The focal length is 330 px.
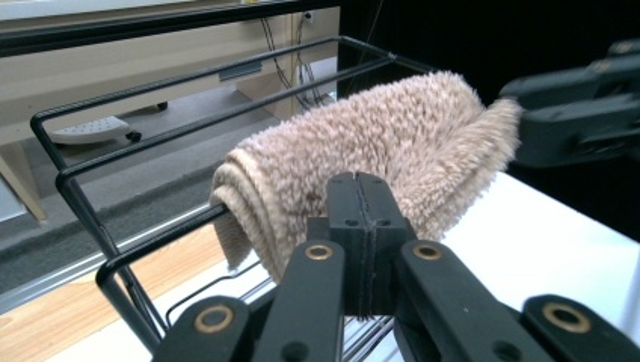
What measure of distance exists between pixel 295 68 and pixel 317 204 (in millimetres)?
1577

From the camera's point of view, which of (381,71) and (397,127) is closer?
(397,127)

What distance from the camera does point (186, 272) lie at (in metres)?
0.41

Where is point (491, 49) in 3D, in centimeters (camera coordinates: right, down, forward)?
(60.2, -46.6, 114.6)

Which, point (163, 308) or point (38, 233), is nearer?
point (163, 308)

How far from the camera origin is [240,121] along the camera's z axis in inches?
70.95

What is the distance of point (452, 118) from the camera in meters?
0.14

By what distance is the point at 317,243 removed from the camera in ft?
0.23

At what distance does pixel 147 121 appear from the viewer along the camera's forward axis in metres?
1.75

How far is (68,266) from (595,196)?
1717mm

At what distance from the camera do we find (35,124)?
0.14 metres

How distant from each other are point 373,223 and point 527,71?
126.3cm

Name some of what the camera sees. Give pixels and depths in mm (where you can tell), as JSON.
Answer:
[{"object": "black wire rack", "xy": [151, 113]}, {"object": "beige fluffy towel", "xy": [378, 136], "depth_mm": 134}]

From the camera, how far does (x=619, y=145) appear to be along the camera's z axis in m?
0.12

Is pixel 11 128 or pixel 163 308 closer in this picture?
pixel 163 308

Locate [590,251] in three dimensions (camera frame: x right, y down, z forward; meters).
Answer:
(0.368, 0.095, 0.442)

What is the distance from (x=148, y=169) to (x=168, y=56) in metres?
0.52

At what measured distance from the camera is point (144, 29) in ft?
2.67
